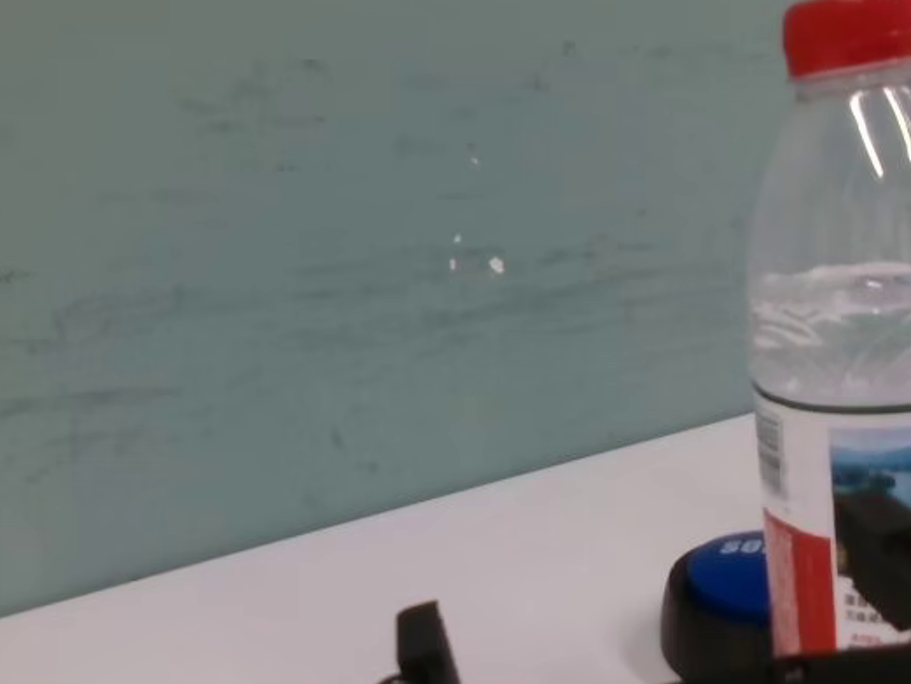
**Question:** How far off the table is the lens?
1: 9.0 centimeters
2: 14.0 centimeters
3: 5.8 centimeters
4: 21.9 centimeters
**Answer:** 4

